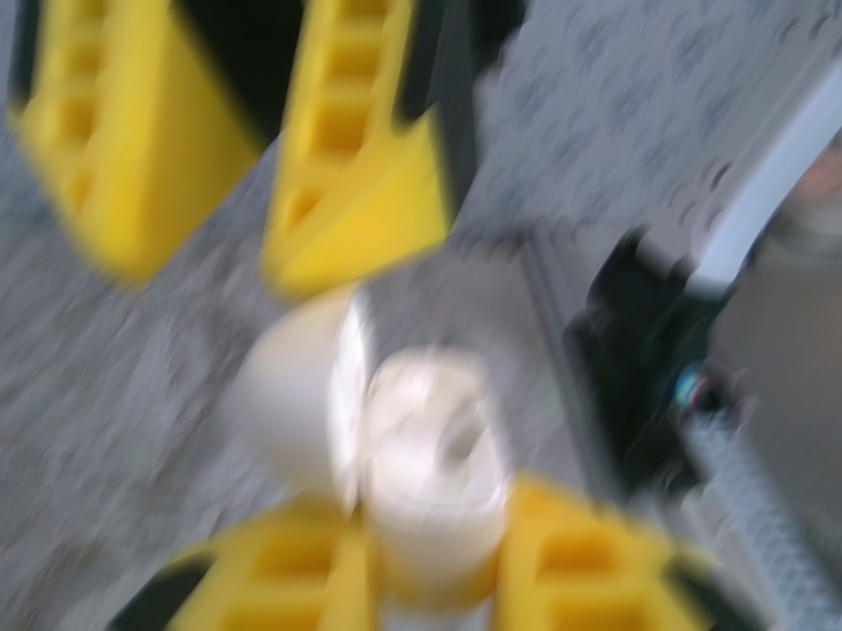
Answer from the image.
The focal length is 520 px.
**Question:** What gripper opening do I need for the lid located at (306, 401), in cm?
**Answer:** Looks like 1.9 cm.

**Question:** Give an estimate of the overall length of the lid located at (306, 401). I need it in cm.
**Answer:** Roughly 2.7 cm at its longest.

